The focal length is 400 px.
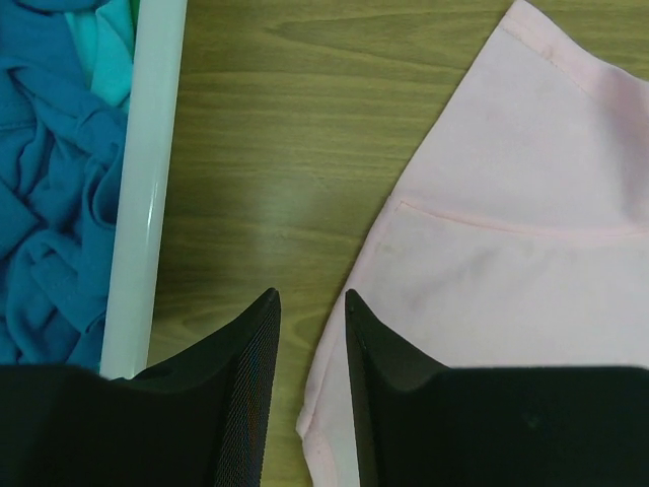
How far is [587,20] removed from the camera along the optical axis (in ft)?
0.729

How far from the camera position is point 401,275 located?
0.224 metres

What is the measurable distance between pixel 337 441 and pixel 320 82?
0.205m

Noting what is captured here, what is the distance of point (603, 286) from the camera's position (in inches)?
8.94

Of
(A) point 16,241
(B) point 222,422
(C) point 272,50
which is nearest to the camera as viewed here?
(B) point 222,422

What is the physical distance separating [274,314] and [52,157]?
118 millimetres

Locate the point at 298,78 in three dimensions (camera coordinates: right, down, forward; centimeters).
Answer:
(-1.6, -9.5, 22.1)

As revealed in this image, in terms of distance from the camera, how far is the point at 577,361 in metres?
0.228

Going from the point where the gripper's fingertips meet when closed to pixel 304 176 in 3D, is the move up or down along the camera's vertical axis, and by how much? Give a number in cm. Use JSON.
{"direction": "up", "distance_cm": 5.9}

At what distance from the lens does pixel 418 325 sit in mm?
226

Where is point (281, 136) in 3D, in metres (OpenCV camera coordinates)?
(-0.026, -0.063, 0.222)

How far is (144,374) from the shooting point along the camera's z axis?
0.243ft

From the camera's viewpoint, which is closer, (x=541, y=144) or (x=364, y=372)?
(x=364, y=372)

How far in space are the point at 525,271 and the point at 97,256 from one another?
0.212 meters

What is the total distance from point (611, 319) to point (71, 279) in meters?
0.274

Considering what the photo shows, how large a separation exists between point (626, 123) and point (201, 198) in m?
0.245

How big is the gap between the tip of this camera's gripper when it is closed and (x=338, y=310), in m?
0.079

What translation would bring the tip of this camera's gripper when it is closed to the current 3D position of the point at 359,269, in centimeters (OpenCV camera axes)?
(2.5, -0.7, 7.5)

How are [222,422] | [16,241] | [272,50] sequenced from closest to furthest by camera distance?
[222,422]
[16,241]
[272,50]

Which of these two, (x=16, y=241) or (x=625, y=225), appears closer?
(x=16, y=241)

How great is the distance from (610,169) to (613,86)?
47 millimetres

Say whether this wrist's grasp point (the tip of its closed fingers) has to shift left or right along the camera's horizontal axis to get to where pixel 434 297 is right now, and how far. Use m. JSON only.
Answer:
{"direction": "right", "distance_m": 0.067}

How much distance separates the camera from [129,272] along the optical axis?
0.118 metres

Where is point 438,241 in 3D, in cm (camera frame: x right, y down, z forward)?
(6.3, -0.4, 22.4)

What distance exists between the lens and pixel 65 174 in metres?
0.160

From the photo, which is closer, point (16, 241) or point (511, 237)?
point (16, 241)

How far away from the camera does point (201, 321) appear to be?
0.739 ft
